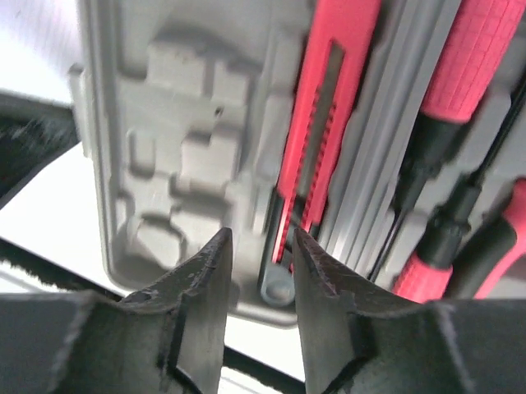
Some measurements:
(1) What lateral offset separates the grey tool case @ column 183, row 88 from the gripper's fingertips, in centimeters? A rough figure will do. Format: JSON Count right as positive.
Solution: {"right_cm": -3}
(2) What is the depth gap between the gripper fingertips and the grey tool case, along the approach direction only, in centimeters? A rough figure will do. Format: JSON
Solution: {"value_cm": 4}
